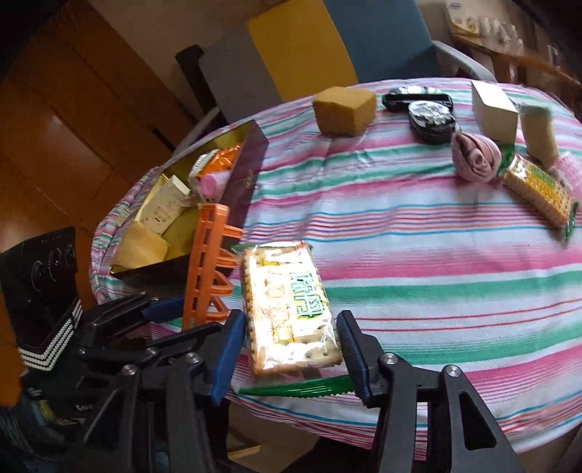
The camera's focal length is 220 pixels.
Could you tell me how far apart the spot at column 405, row 334 and the spot at column 112, row 191 really are? Approx. 1.361 m.
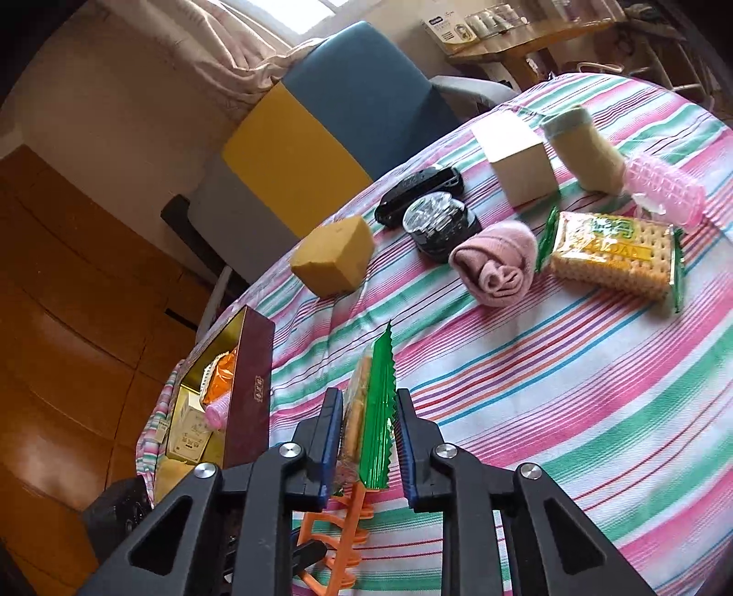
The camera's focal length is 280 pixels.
Could you tell me how far apart the spot at column 509, row 204 and the spot at column 276, row 110 really are? Approx. 0.898 m.
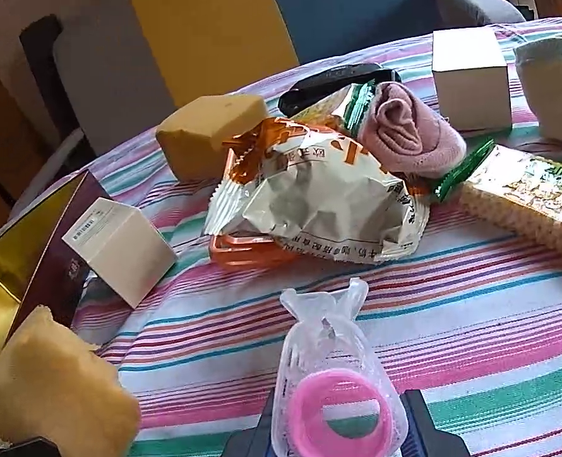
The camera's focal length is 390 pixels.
Could you tell me how far apart the spot at column 448, row 55 and the spot at column 36, row 105 really are? Approx. 1.713 m.
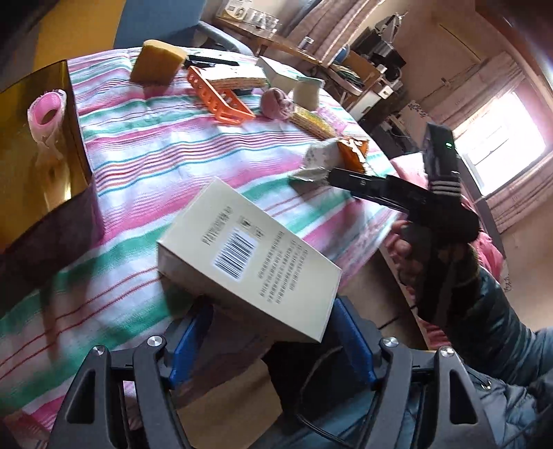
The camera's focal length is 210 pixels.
Could you tell me how far apart the spot at column 256, row 129 and the spot at column 438, row 132 really are? Approx. 0.208 m.
